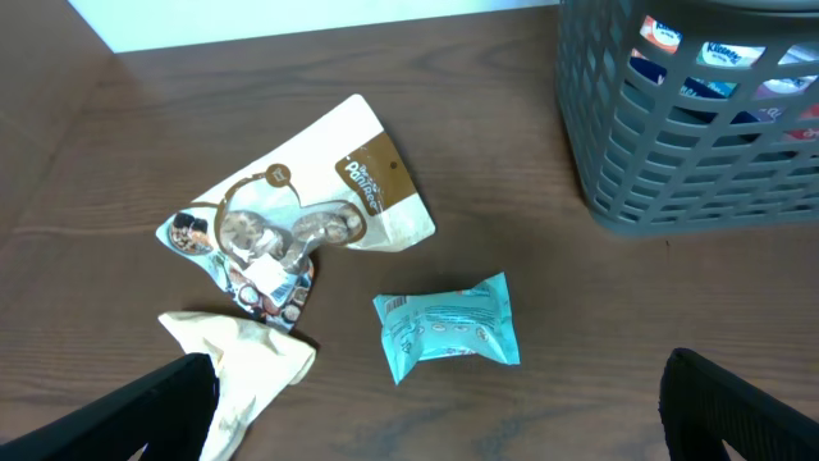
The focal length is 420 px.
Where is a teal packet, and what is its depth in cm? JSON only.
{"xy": [451, 324], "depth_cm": 34.4}
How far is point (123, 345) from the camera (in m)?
0.428
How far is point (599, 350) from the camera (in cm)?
35.8
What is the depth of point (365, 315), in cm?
40.4
